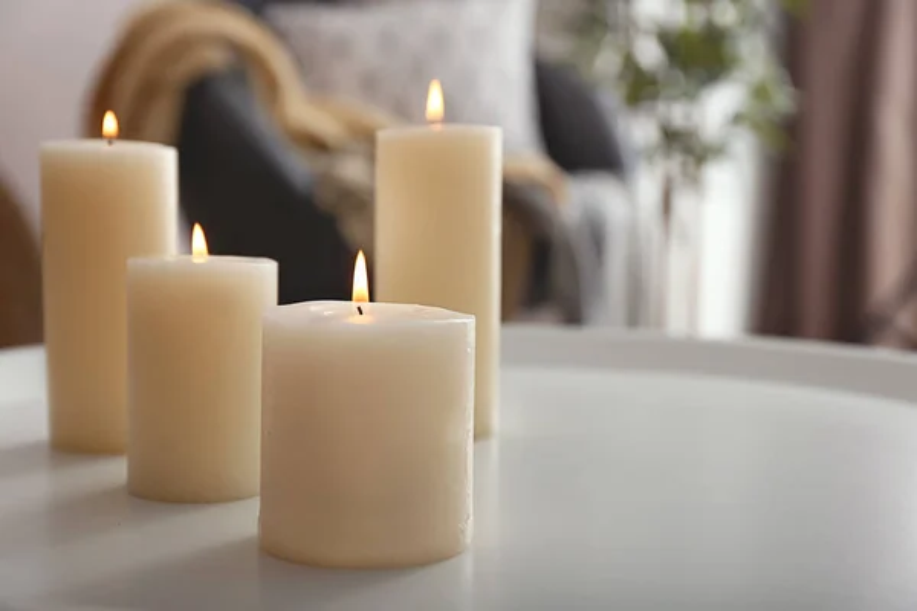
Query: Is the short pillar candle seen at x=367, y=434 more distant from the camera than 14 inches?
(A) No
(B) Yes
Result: B
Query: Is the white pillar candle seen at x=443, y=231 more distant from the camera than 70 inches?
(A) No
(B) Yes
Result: A
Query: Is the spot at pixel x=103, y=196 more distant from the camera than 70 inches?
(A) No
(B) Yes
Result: A
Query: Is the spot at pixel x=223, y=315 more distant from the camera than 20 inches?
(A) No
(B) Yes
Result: B
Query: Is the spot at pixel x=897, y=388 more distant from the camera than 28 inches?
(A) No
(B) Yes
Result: B
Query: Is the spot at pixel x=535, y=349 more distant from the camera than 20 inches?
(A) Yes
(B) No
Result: A
